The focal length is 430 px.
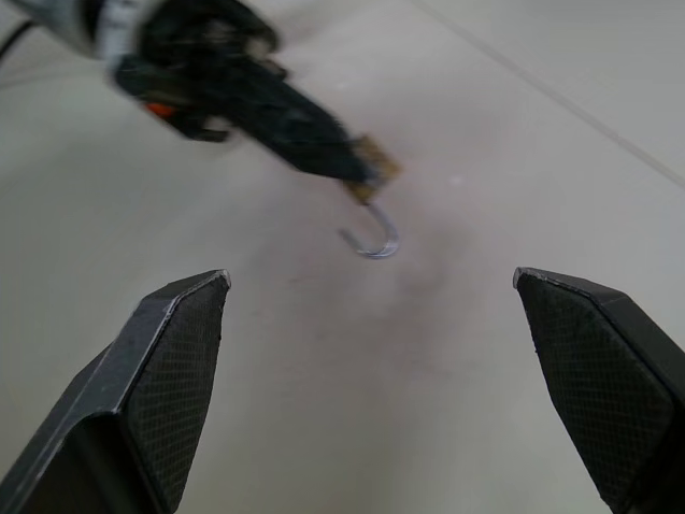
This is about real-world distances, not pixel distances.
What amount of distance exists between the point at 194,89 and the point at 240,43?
27 millimetres

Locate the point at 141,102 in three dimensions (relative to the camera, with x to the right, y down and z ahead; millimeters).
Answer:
(-84, -65, 176)

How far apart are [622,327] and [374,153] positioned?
12.4 cm

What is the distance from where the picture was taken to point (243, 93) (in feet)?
0.558

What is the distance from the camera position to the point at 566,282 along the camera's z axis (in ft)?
0.282

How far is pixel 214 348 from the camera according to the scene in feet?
0.297

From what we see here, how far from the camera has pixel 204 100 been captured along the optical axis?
176 millimetres

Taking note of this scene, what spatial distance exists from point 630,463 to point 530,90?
26.9 centimetres

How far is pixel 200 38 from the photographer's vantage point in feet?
0.556

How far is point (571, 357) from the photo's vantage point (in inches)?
3.14

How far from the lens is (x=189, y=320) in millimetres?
77

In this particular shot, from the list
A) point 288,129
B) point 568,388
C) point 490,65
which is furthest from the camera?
point 490,65

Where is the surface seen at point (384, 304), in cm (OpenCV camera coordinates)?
(1.9, 2.1, 19.0)

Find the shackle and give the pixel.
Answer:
[372, 241]

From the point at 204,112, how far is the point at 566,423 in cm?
17.6

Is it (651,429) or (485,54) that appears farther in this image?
(485,54)

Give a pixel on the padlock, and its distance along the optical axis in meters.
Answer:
[370,172], 0.171 meters

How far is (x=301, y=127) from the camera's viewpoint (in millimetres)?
168

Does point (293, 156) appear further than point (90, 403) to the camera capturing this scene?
Yes
